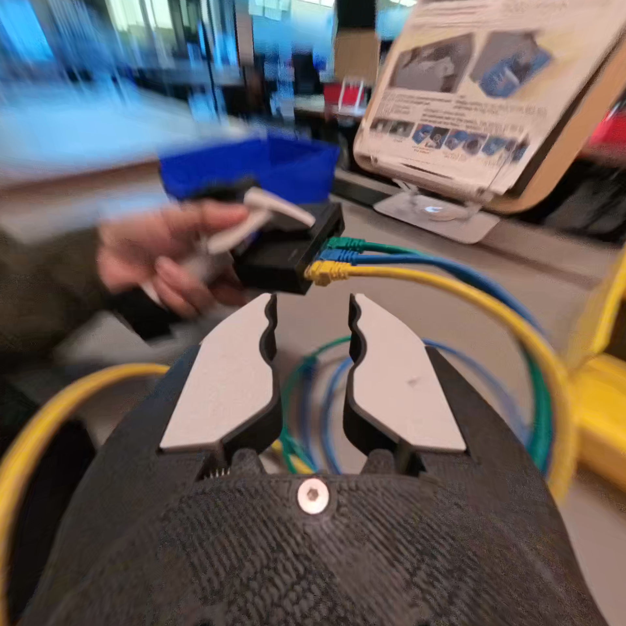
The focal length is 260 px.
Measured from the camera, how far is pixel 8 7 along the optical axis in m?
3.199

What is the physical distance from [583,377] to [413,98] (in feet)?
1.571

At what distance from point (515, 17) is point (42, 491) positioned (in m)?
0.753

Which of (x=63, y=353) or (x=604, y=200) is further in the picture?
(x=604, y=200)

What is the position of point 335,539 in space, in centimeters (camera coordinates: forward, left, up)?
(4.5, -0.4, -3.8)

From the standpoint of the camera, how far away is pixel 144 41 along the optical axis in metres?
3.843

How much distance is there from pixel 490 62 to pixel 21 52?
5841 millimetres

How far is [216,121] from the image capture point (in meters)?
1.006

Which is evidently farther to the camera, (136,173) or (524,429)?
(136,173)

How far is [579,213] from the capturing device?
200.5cm

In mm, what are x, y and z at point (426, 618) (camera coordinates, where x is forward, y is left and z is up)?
(37, -16, -44)

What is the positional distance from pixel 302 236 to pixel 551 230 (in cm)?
227.2

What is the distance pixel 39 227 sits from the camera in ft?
1.522

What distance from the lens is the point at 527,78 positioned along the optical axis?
362mm

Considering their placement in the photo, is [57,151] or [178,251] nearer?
[178,251]

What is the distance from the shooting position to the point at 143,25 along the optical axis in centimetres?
376.4

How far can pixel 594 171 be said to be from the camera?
4.075 feet
